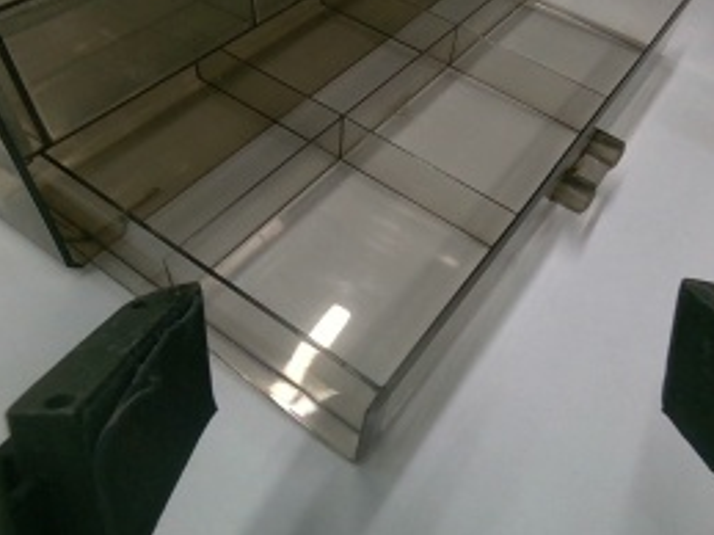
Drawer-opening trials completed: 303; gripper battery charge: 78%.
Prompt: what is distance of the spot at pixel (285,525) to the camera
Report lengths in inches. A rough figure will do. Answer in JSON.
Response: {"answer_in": 5}

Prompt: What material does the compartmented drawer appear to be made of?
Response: Transparent, smoke-tinted plastic

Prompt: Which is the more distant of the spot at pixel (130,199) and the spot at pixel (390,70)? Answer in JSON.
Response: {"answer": "spot at pixel (390,70)"}

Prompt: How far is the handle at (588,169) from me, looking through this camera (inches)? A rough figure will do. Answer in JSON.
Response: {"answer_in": 7}

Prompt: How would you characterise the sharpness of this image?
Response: Slightly soft and grainy

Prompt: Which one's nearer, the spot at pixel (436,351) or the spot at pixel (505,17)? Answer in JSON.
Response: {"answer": "spot at pixel (436,351)"}

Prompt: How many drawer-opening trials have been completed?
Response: 303 trials

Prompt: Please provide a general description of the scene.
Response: A see-through, tinted drawer with several compartments extends from a matching unit on a pale surface. The drawer's visible compartments appear empty, and a small protruding pull is attached to its front. Two dark gripper fingers are visible at the left and right edges of the view.

